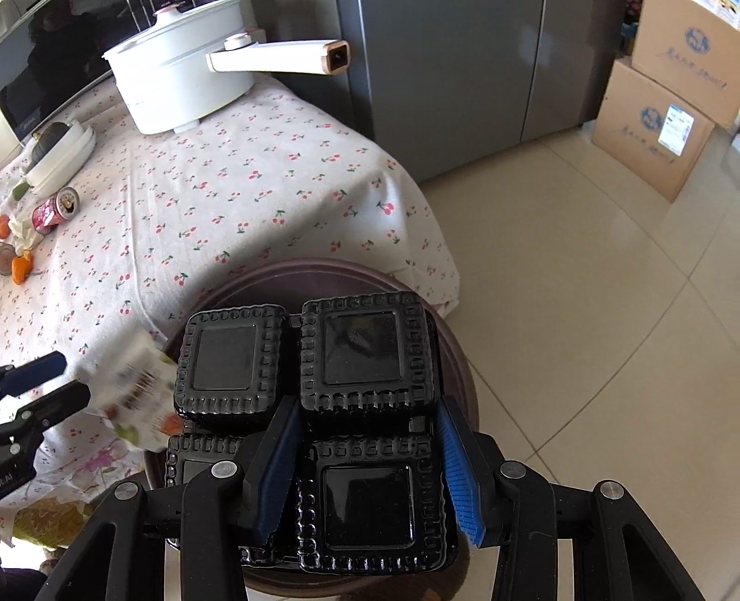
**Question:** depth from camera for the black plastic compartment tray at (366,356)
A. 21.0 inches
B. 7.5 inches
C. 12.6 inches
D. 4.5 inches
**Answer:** D.

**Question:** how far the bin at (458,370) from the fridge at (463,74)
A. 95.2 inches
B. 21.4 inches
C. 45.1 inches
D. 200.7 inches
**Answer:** B.

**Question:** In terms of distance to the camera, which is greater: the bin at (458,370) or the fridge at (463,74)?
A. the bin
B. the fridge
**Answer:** B.

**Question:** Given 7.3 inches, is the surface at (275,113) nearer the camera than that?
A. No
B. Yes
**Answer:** A.

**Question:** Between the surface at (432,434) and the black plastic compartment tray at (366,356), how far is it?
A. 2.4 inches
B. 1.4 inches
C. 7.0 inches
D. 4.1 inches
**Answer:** B.

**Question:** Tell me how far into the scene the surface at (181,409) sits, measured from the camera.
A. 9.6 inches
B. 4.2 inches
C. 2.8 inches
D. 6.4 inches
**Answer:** B.

